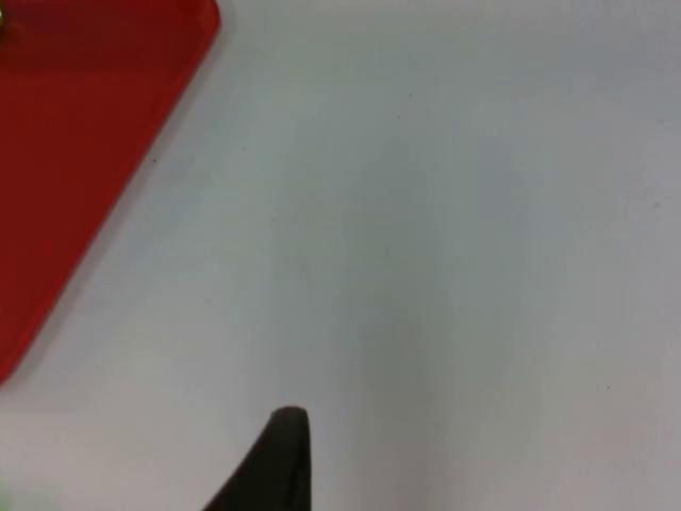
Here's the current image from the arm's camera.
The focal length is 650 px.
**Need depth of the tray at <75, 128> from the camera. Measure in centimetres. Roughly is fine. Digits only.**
49

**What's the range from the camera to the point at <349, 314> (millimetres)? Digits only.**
443

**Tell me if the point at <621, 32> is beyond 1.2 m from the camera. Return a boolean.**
false

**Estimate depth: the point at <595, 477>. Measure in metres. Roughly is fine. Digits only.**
0.41

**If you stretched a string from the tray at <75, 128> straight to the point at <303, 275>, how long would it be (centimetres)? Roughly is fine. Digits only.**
21

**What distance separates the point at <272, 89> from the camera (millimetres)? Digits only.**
505

